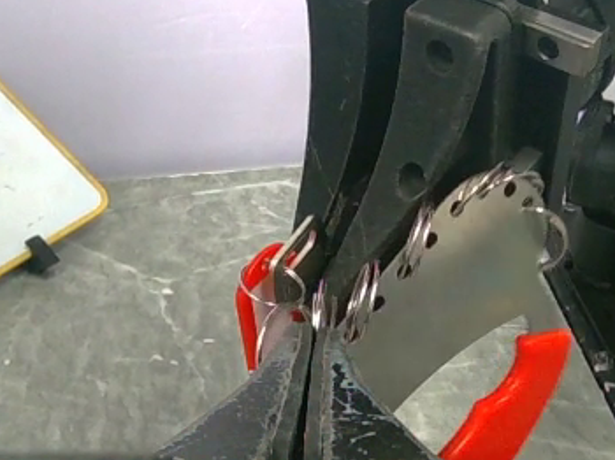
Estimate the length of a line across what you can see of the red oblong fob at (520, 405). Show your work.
True size ≈ 1.3 cm
Edges: (495, 389), (538, 417)
Size in the image = √((538 - 495)² + (417 - 389)²) = 51 px
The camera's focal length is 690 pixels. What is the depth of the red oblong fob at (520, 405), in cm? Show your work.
Depth = focal length × true size / size in the image = 690 × 1.3 / 51 = 17.6 cm
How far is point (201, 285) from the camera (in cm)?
58.6
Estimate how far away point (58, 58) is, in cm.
71.1
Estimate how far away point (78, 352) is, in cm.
52.9
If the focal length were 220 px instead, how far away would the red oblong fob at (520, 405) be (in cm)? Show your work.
Depth = focal length × true size / size in the image = 220 × 1.3 / 51 = 5.6 cm
